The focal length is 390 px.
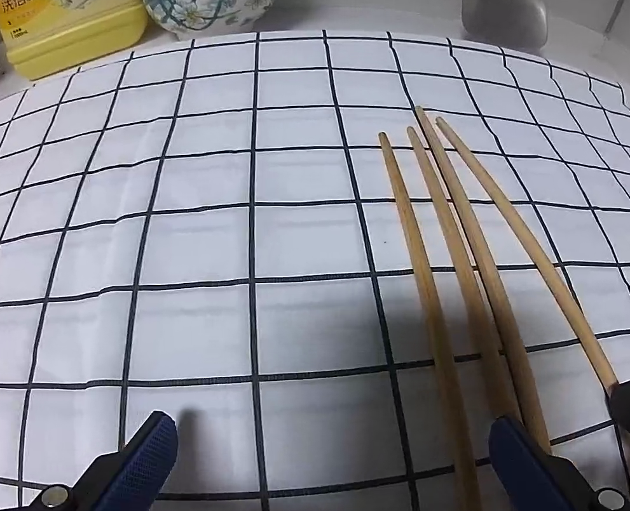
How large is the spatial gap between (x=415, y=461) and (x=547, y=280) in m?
0.101

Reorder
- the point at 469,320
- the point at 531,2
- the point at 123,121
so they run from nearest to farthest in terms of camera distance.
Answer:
1. the point at 469,320
2. the point at 123,121
3. the point at 531,2

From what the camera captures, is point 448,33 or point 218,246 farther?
point 448,33

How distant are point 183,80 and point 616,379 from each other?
0.942ft

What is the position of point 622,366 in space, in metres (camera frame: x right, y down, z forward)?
(0.136, 0.045, 0.128)

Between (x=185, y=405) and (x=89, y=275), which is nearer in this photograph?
(x=185, y=405)

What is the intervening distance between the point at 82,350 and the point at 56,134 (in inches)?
6.25

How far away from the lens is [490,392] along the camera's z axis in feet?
0.400

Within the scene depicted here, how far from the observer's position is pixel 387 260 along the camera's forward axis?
0.504ft

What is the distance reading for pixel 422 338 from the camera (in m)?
0.135

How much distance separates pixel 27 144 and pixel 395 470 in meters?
0.274

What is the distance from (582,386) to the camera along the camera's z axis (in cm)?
12.3

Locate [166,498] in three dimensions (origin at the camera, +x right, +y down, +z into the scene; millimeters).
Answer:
(-48, 74, 98)

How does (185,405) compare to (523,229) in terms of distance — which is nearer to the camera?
(185,405)

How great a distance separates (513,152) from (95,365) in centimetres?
23.6

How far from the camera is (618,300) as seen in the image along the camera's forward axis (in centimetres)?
14.9

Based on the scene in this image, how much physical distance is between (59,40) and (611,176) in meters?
0.432

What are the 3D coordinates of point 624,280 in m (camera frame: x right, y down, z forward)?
(0.161, 0.007, 0.156)

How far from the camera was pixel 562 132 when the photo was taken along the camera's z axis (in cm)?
22.6

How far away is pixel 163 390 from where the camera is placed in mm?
119

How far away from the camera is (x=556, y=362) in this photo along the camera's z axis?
0.424ft

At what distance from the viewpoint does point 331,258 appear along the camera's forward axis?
0.153m

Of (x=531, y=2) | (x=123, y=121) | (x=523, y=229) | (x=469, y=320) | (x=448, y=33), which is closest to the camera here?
(x=469, y=320)
